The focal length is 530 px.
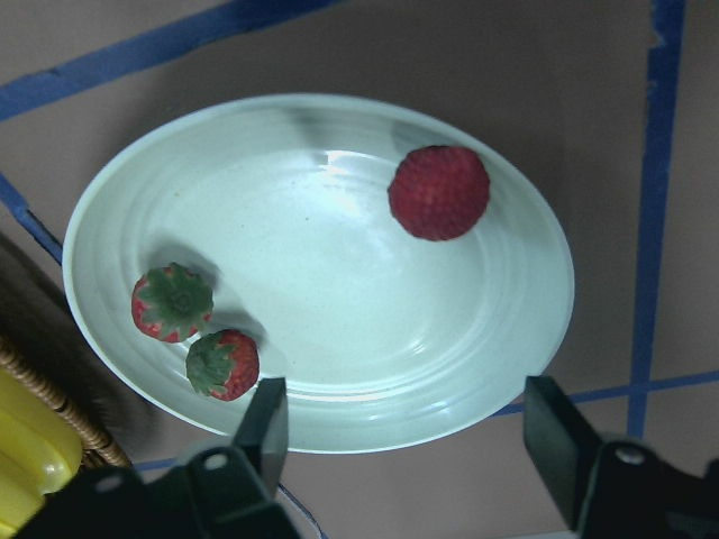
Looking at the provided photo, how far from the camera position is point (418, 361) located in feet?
0.83

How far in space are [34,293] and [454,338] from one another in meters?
0.19

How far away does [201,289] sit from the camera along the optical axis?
211 millimetres

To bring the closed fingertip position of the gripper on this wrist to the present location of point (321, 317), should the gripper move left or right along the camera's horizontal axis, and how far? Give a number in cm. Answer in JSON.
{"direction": "left", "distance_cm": 3.2}

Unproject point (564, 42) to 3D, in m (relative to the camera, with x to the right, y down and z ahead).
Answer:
(0.060, -0.069, 0.159)

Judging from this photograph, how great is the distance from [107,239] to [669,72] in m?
0.20

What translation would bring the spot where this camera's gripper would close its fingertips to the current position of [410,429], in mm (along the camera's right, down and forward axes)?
(11, 45, 115)

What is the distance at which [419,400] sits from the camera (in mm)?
268

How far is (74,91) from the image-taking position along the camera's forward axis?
170 millimetres

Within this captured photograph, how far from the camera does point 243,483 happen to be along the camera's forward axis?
0.10 metres

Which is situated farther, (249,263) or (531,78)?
(249,263)

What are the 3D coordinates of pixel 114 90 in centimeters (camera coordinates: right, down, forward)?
(-8.2, -5.8, 17.0)

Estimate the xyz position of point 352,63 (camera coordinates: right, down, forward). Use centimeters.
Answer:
(-0.5, -6.4, 16.3)

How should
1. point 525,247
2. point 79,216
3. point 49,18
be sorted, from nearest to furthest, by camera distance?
1. point 49,18
2. point 79,216
3. point 525,247

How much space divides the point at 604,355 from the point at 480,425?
8.5cm

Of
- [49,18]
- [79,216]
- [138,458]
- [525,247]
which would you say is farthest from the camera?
[138,458]

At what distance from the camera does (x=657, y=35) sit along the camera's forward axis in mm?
158

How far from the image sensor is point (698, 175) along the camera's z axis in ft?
0.63

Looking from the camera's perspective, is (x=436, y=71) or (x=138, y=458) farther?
(x=138, y=458)

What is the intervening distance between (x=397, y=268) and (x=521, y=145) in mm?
68

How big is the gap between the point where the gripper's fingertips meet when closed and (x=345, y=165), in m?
0.08

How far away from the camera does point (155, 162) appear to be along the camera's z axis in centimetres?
16.9

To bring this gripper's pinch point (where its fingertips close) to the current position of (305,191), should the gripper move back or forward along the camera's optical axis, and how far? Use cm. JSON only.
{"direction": "forward", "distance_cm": 3.0}

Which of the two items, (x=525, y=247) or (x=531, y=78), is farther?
(x=525, y=247)

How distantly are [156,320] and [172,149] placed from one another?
0.230 ft

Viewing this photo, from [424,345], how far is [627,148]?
0.12 meters

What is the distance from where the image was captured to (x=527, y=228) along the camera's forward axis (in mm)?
188
